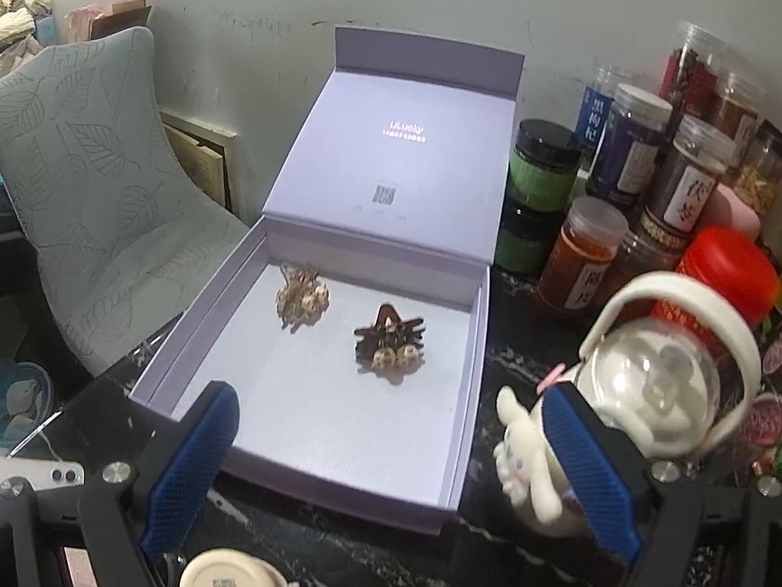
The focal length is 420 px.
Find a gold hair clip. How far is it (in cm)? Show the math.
Position in the image: (302, 301)
Edges: (298, 329), (307, 269)
Span in pixels = sqrt((307 - 298)**2 + (329 - 269)**2) = 61 px
Physical span ~ 5.5 cm
Depth = focal length * physical span / span in pixels = 420 * 5.5 / 61 = 37.9 cm
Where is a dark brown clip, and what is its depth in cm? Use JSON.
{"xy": [390, 346], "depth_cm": 33.2}
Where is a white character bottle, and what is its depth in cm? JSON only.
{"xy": [644, 397], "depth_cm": 15.7}
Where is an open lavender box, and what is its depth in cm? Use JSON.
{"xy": [191, 336], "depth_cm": 30.1}
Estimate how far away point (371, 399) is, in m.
0.318
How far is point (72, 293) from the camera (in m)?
0.633
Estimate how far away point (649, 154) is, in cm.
32.1
